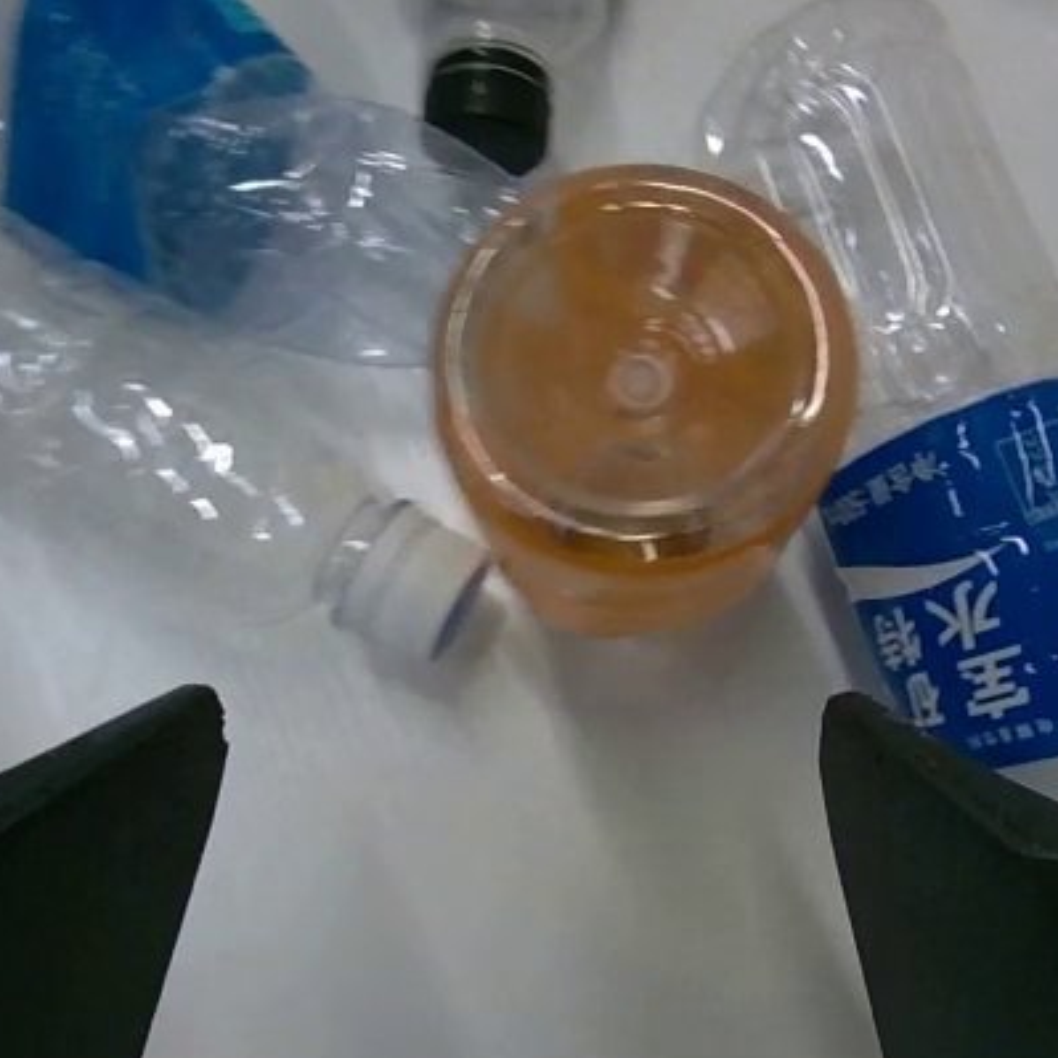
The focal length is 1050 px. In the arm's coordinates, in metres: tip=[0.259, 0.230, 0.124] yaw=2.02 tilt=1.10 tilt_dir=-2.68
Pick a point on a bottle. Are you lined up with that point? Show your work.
Bottle: at (648, 351)
Going straight down, the gripper lands at: (549, 758)
Offset right in the image ≈ 0.019 m
Offset up in the image ≈ 0.051 m
Image right, in the arm's axes = (cos(yaw), sin(yaw)) = (cos(2.02), sin(2.02)) = (-0.434, 0.901)
Image up, in the arm's axes = (-sin(yaw), cos(yaw)) = (-0.901, -0.434)
Move = offset right × image right + offset up × image up = 0.019 × (-0.434, 0.901) + 0.051 × (-0.901, -0.434) = (-0.054, -0.005) m
Target = tip + move = (0.259, 0.230) + (-0.054, -0.005) = (0.205, 0.225) m
Length of the move = √((-0.054)² + (-0.005)²) = 0.054 m
Lined up (within 0.02 m)? 0.054 ≥ 0.02, so no
